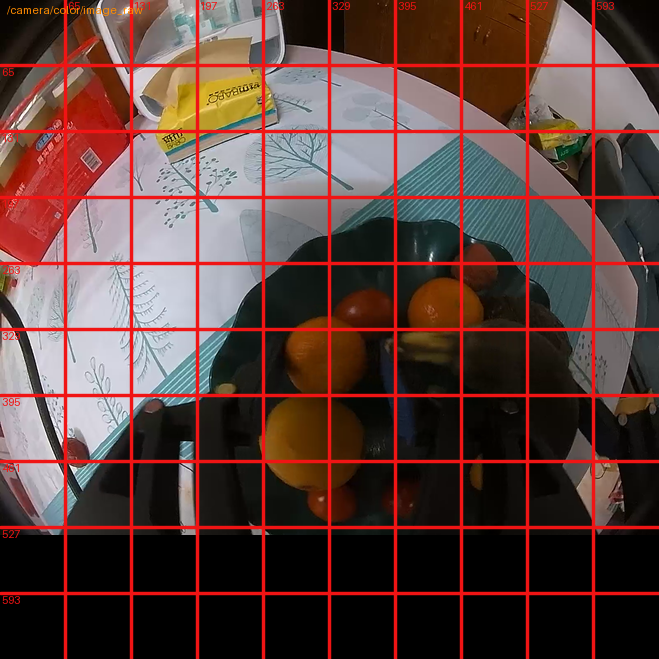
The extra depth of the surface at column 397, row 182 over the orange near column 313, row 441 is 0.113 m.
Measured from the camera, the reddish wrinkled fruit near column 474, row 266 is 0.134 m away.
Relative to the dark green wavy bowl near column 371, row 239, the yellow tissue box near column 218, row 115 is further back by 0.048 m.
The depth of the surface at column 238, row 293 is 0.171 m.
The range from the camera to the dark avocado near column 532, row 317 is 0.104 m.
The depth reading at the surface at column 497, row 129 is 0.245 m.
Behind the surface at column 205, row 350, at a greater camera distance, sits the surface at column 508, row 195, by 0.042 m.
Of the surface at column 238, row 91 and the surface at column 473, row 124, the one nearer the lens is the surface at column 238, row 91.
